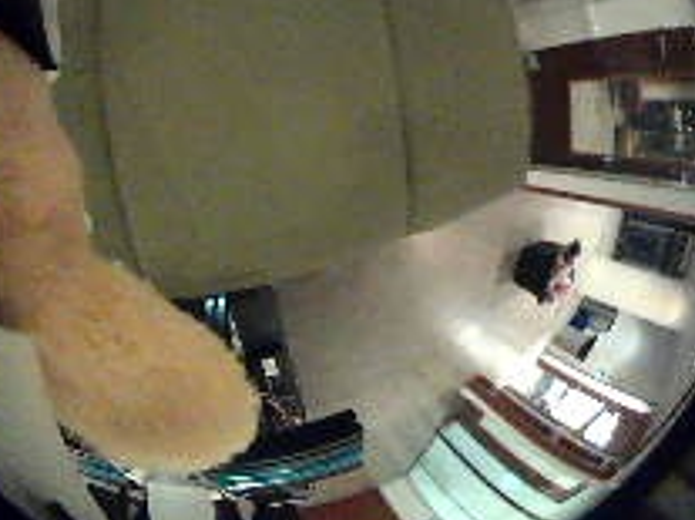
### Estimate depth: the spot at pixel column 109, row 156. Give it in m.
0.267 meters

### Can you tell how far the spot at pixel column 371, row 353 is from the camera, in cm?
152.1 centimeters

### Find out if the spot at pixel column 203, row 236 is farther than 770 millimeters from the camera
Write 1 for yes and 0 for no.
0

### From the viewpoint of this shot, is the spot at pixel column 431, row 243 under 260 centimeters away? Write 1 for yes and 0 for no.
1

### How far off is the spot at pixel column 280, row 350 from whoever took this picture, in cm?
73.3 centimeters

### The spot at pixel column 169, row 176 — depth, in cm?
32.5 centimeters

